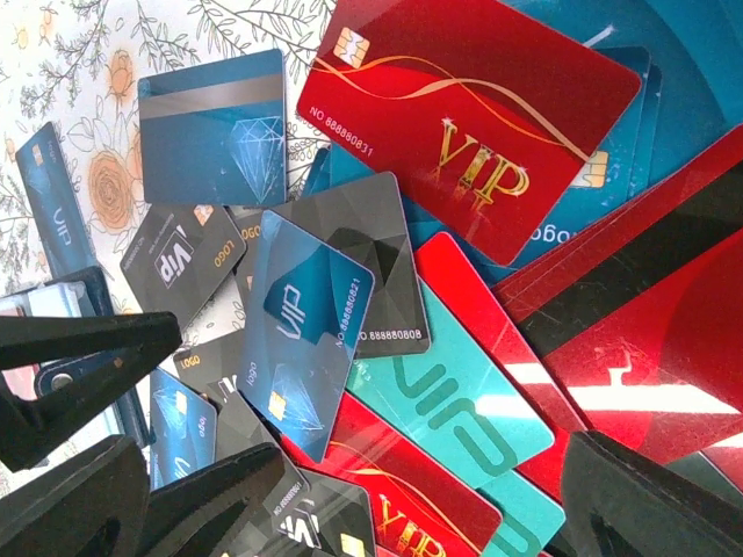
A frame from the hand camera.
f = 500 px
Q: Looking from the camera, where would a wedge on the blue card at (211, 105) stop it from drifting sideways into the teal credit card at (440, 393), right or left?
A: right
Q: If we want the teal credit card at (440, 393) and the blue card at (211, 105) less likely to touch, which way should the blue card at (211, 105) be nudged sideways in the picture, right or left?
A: left
